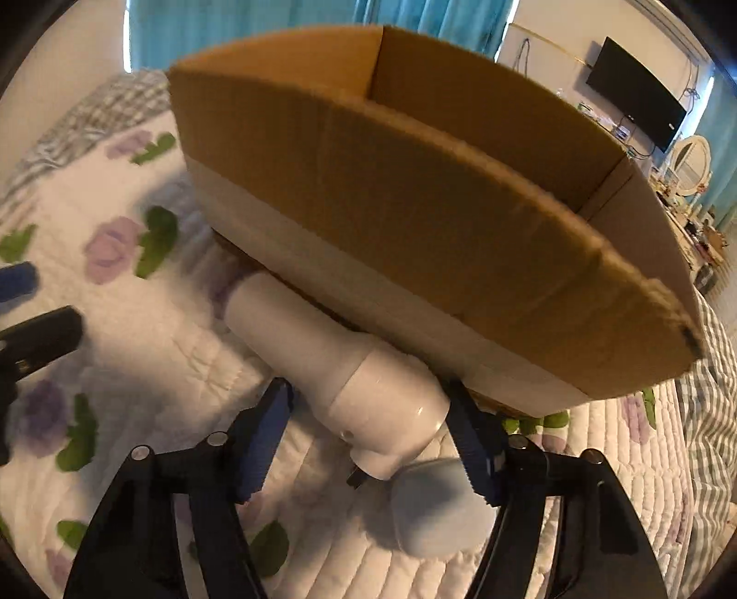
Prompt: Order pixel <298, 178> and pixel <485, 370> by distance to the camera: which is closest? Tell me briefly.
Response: Pixel <298, 178>, I think.

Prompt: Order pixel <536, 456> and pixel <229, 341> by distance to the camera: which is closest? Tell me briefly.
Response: Pixel <536, 456>, I think.

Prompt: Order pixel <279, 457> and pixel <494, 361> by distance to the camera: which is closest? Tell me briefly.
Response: Pixel <494, 361>, I think.

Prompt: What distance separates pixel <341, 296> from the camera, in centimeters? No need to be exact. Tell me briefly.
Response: That's 10 centimetres.

